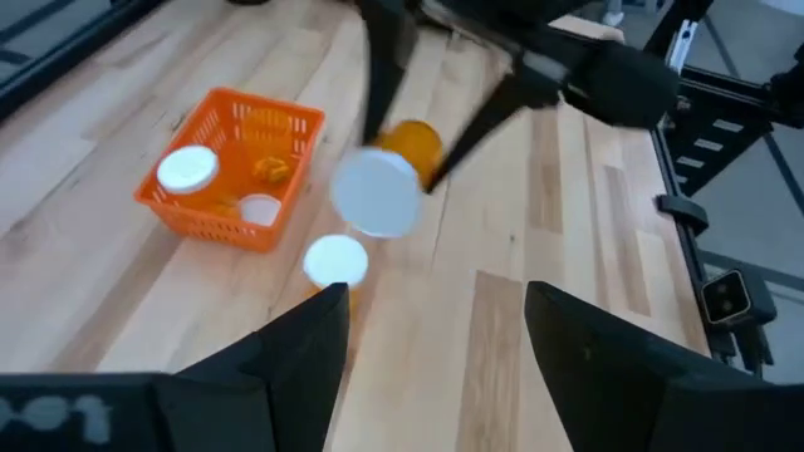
To reach the basket at (x=239, y=123), which way would the round white cap at (x=374, y=192) need to slide across the image, right or left?
A: right B: left
B: left
Is the round white cap at (x=374, y=192) farther from the camera than the basket at (x=239, y=123)? Pick farther if so, closer if not.
A: farther B: closer
B: closer
In the image, should the round white cap at (x=374, y=192) move up or down to reach the basket at (x=239, y=123)?
A: down B: up
B: up
